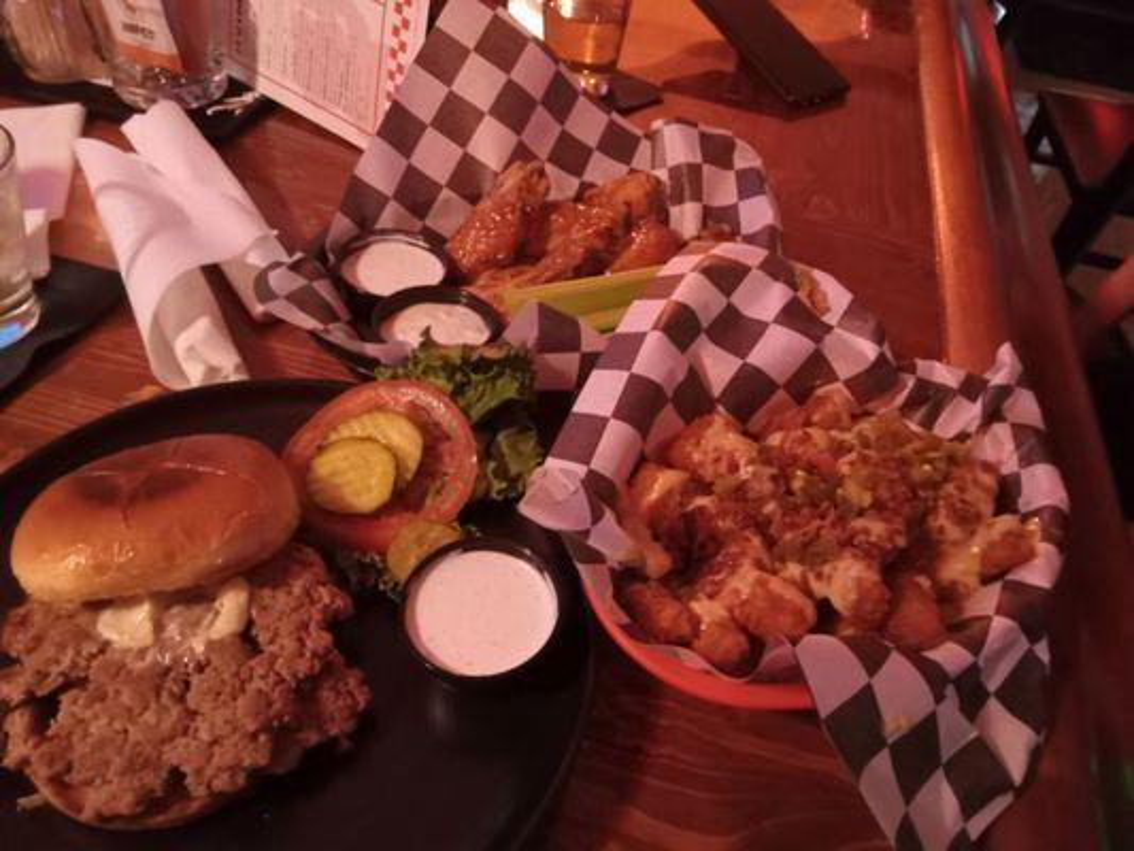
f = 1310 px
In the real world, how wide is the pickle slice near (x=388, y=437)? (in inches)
1.4

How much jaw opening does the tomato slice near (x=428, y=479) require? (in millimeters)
80

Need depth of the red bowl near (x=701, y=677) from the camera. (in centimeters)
49.5

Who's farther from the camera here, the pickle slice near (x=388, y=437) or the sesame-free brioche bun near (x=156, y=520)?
pickle slice

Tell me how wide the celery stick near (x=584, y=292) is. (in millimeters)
17

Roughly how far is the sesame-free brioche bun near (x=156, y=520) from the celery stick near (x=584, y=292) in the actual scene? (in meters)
0.260

